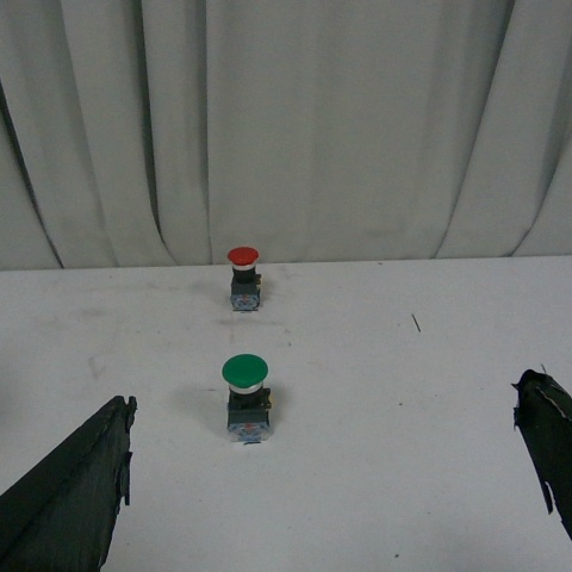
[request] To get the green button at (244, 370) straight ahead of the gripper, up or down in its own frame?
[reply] down
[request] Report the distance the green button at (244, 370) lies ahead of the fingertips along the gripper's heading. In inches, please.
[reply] approximately 9.1 in
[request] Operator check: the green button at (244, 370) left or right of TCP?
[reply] left
